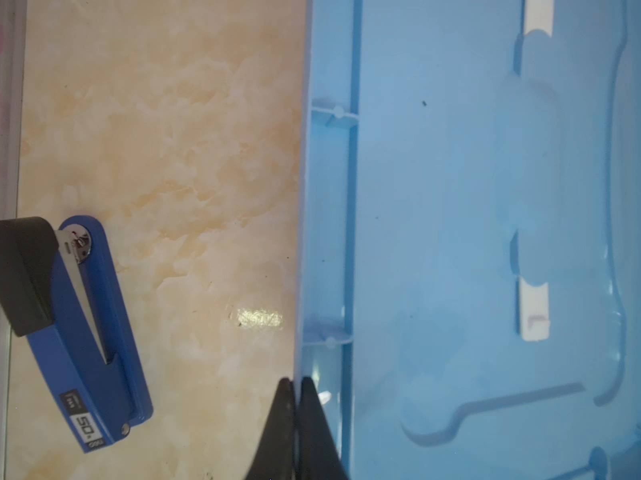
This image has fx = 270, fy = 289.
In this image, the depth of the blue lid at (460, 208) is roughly 128 millimeters.
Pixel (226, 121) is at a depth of 196 millimeters.
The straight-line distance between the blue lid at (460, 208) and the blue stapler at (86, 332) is 230 millimeters.
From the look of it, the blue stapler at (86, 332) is 161 millimeters from the camera.
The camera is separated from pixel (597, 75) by 156 millimeters.
